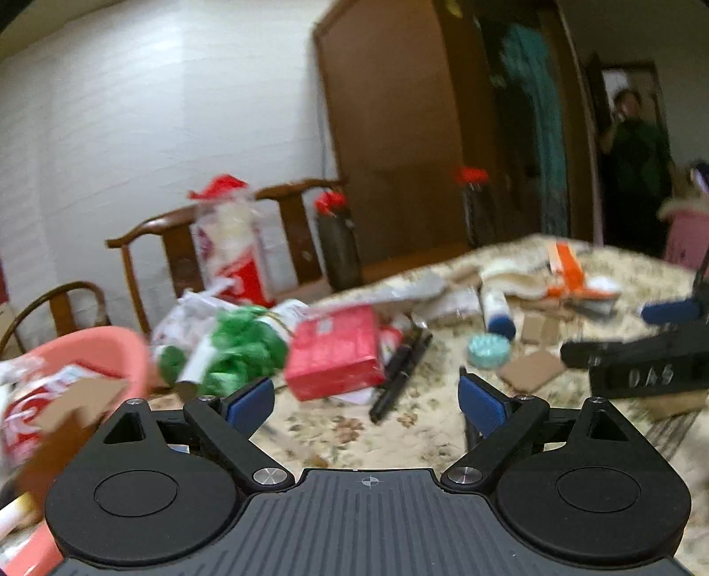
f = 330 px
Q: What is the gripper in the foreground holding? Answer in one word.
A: Nothing
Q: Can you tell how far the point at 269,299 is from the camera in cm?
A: Approx. 56.2 cm
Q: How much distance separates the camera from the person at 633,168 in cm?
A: Approx. 149.4 cm
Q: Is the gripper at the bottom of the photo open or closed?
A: The gripper is open.
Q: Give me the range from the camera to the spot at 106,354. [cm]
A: Approx. 24.4 cm
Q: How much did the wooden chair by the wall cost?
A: Can't tell from the photo.
